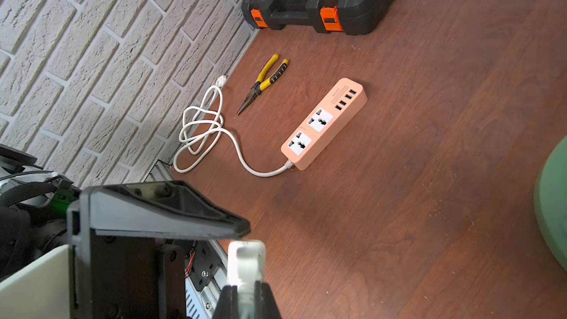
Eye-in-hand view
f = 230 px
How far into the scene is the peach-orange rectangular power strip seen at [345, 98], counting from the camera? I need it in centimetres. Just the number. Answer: 39
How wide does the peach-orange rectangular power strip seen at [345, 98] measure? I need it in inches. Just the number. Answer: 2
